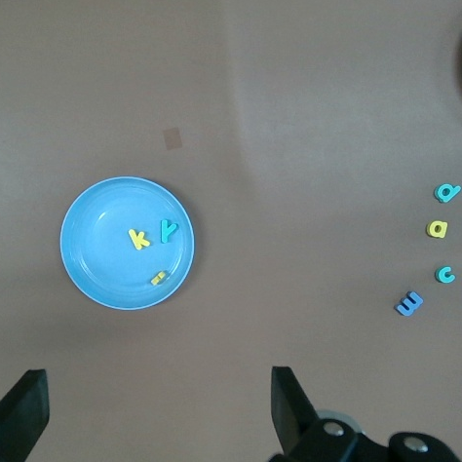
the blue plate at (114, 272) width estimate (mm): 196
